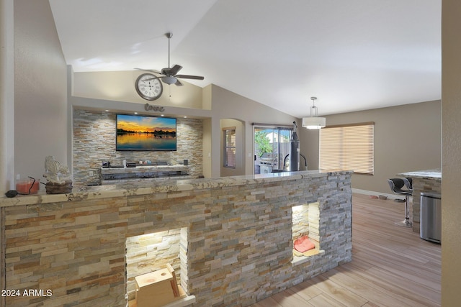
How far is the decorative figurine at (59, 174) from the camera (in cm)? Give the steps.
Endpoints: (52, 156), (52, 194)
Real size ≈ 23.7 cm
Size in the image = 194 - 156 = 38 px
Focal length ≈ 230 px
Distance from the camera = focal length · real size / size in the image = 230 · 23.7 / 38 = 143.4 cm
